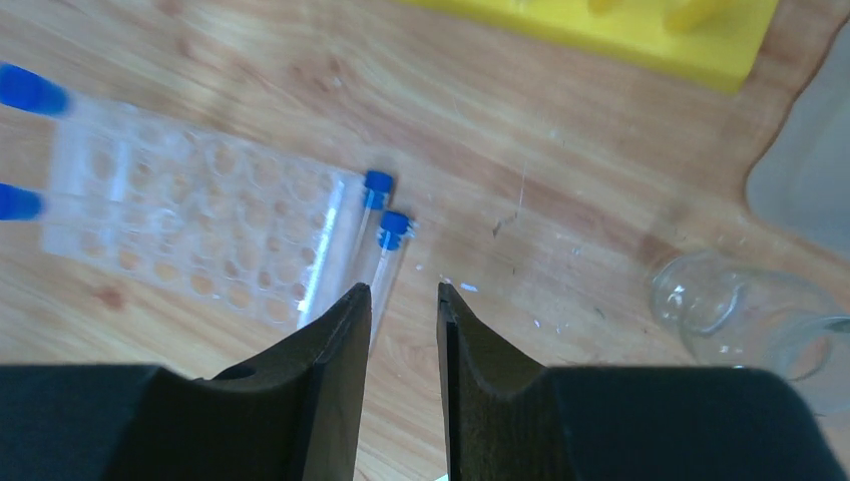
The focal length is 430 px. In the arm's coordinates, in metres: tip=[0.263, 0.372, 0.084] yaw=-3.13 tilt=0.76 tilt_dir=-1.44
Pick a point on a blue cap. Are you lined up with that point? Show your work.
Blue cap: at (30, 94)
Where the gripper would land if lowered vertically: (425, 262)
Offset right in the image ≈ -0.115 m
Offset up in the image ≈ 0.065 m
Image right, in the arm's axes = (cos(yaw), sin(yaw)) = (cos(-3.13), sin(-3.13)) = (-1.000, -0.012)
Image up, in the arm's axes = (-sin(yaw), cos(yaw)) = (0.012, -1.000)
Move = offset right × image right + offset up × image up = -0.115 × (-1.000, -0.012) + 0.065 × (0.012, -1.000) = (0.116, -0.064) m
New position = tip + move = (0.263, 0.372) + (0.116, -0.064) = (0.379, 0.308) m
Distance to move = √(0.116² + (-0.064)²) = 0.132 m
Lined up (within 0.02 m)? 0.132 ≥ 0.02, so no
